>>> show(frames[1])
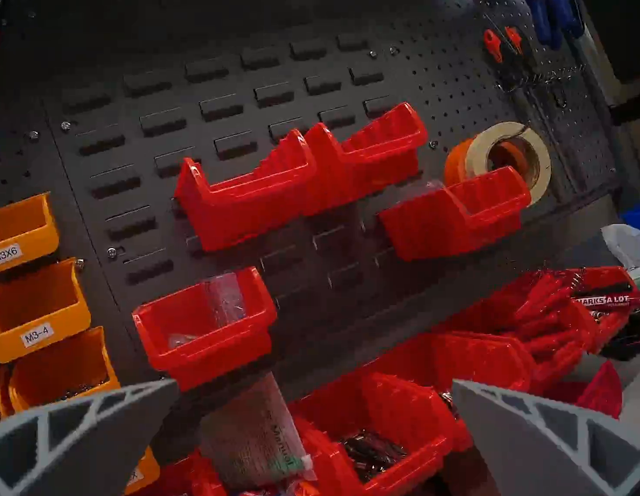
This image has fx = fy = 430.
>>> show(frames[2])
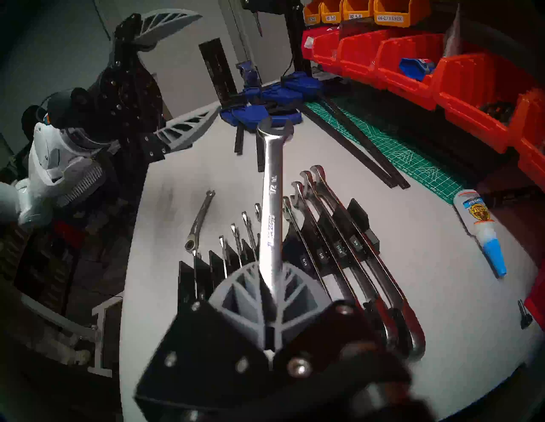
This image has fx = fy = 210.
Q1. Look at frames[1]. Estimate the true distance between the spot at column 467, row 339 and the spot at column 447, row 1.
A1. 22.1 in

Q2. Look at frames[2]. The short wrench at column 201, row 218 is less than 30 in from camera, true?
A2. Yep

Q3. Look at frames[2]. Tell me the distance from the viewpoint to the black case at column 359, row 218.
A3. 8.3 in

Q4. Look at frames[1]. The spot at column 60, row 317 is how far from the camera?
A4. 13.6 in

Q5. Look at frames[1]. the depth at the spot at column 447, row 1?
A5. 26.9 in

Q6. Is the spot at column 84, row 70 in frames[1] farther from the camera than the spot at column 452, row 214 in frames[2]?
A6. Yep

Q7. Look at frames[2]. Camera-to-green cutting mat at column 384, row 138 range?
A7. 13.6 in

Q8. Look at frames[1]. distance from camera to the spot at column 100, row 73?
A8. 18.3 in

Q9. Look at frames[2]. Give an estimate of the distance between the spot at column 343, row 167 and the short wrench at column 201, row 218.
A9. 9.2 in

